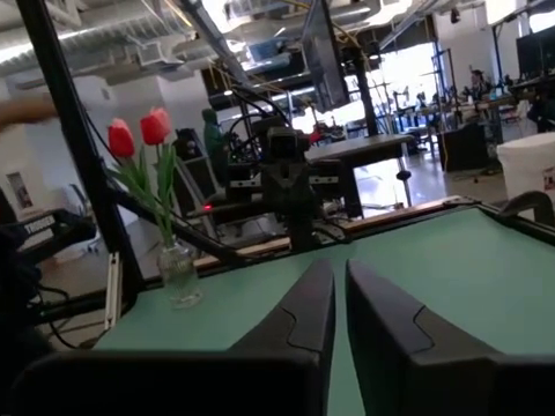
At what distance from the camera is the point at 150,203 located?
65.8 cm

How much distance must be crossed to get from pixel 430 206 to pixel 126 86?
213.05 inches

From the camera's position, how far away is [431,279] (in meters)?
0.527

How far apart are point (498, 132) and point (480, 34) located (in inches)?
60.30

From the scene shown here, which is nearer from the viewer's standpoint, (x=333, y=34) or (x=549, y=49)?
(x=333, y=34)

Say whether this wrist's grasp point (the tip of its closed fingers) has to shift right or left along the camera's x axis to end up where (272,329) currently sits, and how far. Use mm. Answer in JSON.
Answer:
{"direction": "left", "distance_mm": 19}

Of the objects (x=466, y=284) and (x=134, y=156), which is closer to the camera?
(x=466, y=284)

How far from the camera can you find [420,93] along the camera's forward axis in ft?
16.879

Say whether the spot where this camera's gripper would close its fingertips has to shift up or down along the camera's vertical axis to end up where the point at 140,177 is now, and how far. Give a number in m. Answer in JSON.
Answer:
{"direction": "up", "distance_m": 0.068}

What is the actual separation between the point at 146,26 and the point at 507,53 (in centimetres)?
474.7

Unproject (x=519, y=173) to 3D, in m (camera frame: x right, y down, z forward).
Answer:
(1.792, -0.253, 2.643)

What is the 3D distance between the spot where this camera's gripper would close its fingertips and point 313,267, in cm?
1.3

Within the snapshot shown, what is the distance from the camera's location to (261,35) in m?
5.164

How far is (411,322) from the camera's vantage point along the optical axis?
6.6 centimetres

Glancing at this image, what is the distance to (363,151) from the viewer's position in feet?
4.038

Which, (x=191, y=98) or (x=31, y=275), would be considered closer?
(x=31, y=275)

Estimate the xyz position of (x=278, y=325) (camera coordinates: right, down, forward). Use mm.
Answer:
(0, 21, 67)

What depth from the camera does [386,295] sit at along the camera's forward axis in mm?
80

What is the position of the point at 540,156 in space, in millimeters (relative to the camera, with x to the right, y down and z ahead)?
(1875, -368, 2533)

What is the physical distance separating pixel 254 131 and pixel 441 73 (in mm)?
5249

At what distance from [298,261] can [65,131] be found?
49.5 centimetres

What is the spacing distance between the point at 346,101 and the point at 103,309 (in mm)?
928

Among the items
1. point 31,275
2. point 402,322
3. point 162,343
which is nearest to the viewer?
point 402,322

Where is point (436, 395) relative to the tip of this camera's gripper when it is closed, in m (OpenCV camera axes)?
(0.004, 0.007, -0.057)

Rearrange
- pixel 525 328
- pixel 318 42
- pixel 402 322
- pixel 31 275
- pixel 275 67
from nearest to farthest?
pixel 402 322
pixel 525 328
pixel 31 275
pixel 318 42
pixel 275 67

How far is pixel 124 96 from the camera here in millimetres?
5379

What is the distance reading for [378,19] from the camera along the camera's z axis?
519.2cm
